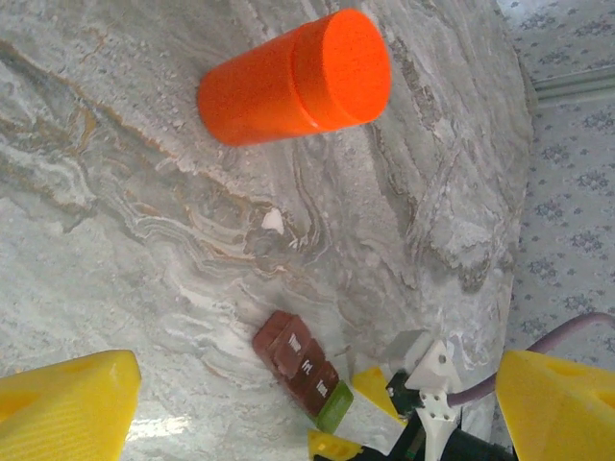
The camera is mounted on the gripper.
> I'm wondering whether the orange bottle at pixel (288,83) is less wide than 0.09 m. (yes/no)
Yes
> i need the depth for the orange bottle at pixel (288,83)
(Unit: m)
0.173 m
